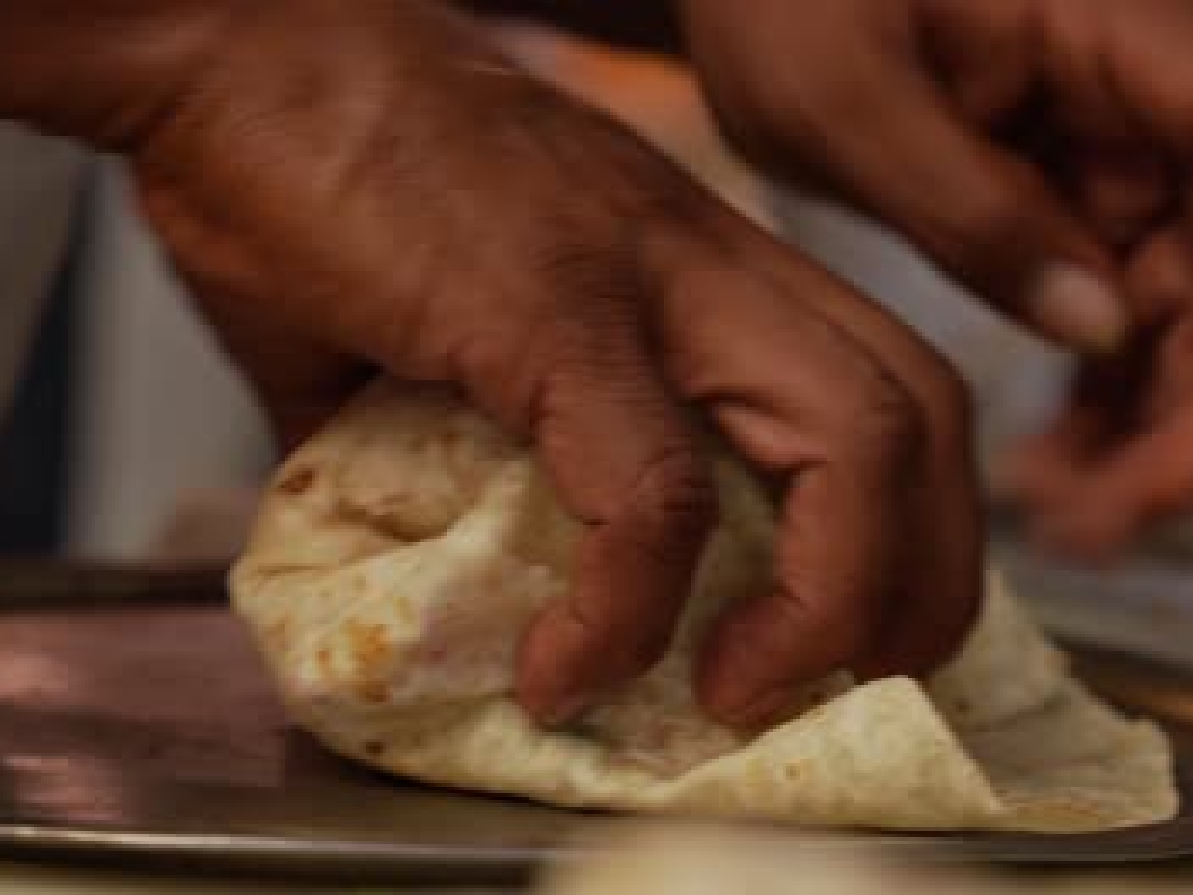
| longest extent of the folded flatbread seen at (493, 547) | 6.9 in. |
